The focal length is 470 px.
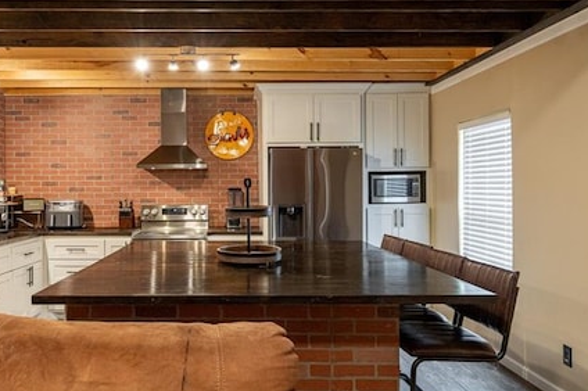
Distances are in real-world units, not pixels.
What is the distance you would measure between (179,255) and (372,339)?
115 cm

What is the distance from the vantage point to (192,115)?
5401 millimetres

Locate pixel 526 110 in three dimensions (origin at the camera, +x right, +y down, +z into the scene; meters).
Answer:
(1.60, -0.60, 3.51)

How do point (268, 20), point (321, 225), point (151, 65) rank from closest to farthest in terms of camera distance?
point (268, 20) < point (151, 65) < point (321, 225)

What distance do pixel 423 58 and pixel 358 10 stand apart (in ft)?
5.01

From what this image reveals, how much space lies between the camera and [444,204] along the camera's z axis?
4945 millimetres

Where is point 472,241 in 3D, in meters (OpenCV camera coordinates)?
(1.54, 0.40, 4.43)

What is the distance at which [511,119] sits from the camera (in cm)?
372

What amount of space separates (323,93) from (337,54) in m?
0.93

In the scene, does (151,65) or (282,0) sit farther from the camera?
(151,65)

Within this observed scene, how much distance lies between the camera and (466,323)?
14.5ft

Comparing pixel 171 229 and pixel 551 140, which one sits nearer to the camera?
pixel 551 140

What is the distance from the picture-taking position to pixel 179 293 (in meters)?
1.75

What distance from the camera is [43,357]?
3.29 ft

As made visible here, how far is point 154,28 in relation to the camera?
296cm

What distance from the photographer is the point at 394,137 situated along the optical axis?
16.9ft

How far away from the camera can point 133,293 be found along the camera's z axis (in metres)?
1.74

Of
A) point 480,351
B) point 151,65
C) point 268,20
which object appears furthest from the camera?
point 151,65

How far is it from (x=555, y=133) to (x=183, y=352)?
9.75ft

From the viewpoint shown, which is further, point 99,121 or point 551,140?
point 99,121

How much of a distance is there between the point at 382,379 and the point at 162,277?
103 centimetres

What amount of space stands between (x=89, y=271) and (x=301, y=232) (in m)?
2.95

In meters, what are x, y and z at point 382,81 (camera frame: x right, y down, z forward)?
(0.89, -1.19, 5.00)
